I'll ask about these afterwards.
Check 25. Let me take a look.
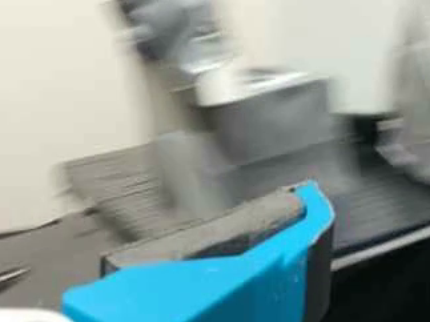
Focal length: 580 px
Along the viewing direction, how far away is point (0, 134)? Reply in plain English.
Along the camera's viewing axis, point (0, 134) is 88 centimeters out.
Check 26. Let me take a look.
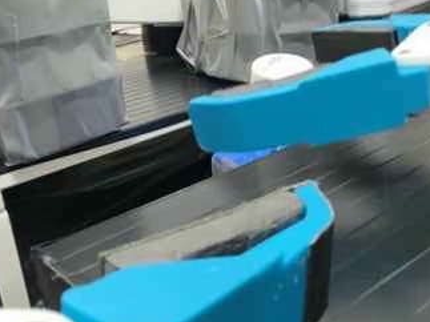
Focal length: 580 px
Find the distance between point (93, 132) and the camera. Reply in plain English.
Point (93, 132) appears at a camera distance of 38 centimeters.
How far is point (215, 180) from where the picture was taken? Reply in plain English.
The depth of point (215, 180) is 30 centimeters.
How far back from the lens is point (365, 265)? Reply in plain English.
The distance between the lens and point (365, 265) is 21 centimeters.
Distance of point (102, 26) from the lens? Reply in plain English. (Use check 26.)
Point (102, 26) sits 37 centimeters from the camera.
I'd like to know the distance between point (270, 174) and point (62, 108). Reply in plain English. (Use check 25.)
Taking depth into account, point (270, 174) and point (62, 108) are 63 centimeters apart.
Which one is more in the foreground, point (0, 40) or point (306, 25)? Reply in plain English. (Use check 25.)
Between point (306, 25) and point (0, 40), the nearer to the camera turns out to be point (306, 25).
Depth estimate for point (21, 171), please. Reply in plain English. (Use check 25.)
Relative to the camera, point (21, 171) sits at a depth of 90 centimeters.
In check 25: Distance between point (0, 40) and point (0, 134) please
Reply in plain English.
A straight line from point (0, 40) to point (0, 134) would be 14 centimeters long.
